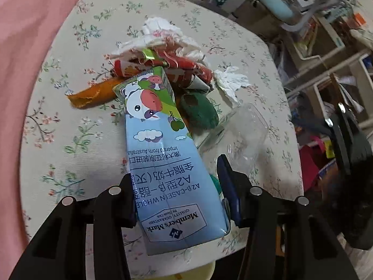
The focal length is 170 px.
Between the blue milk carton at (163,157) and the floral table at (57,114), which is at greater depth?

The floral table.

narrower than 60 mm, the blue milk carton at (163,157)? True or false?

True.

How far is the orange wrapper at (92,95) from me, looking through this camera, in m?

~0.143 m.

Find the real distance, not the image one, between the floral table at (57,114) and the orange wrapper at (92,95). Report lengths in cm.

~4.0 cm.

